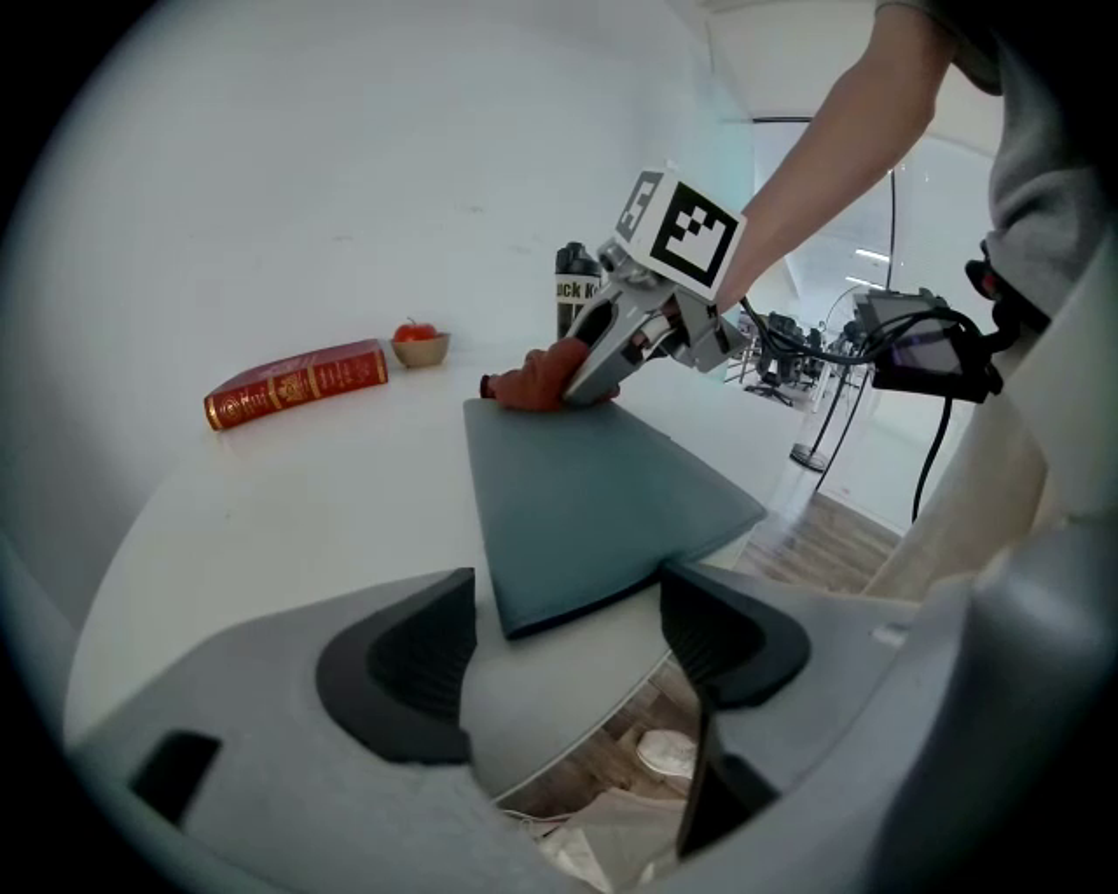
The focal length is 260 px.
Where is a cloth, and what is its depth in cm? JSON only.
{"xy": [533, 378], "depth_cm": 22.2}
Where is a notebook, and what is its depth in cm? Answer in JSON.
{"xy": [596, 496], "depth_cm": 11.7}
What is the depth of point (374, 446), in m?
0.206
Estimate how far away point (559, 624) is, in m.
0.100
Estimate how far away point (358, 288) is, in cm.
37.9
